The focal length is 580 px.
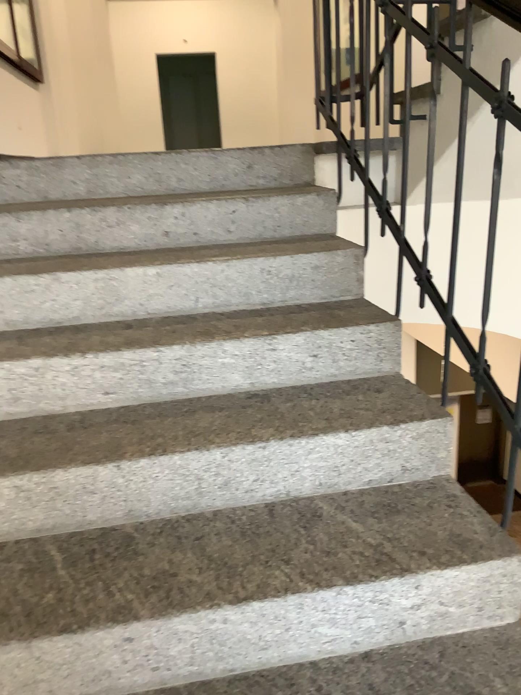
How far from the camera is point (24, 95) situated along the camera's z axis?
459 centimetres

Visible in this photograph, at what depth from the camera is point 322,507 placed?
129 cm

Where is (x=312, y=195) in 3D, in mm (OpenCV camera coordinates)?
(198, -543, 2166)

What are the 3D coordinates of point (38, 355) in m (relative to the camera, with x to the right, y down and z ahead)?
(-0.56, 0.04, 1.46)

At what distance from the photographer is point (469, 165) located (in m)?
2.08

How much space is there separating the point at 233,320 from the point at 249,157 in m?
0.97

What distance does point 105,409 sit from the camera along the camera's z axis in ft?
4.87

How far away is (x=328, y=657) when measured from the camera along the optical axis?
1100mm

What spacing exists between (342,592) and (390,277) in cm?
161

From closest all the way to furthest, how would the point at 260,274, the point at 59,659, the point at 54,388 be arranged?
1. the point at 59,659
2. the point at 54,388
3. the point at 260,274

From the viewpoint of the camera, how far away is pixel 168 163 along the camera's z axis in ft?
7.41

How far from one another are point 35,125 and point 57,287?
12.3 ft

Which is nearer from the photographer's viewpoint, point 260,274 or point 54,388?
point 54,388

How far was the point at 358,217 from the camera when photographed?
228 centimetres

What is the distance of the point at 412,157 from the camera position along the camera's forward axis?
2.25m

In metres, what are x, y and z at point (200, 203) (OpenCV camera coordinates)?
(-0.21, -0.48, 2.03)

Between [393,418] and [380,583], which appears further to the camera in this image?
[393,418]

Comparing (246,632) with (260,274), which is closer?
(246,632)

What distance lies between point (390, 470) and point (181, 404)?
55cm

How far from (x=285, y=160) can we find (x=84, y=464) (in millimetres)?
1575

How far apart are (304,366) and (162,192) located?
942mm

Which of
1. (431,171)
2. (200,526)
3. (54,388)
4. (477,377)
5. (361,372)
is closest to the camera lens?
(200,526)

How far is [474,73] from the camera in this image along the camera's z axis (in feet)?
4.23
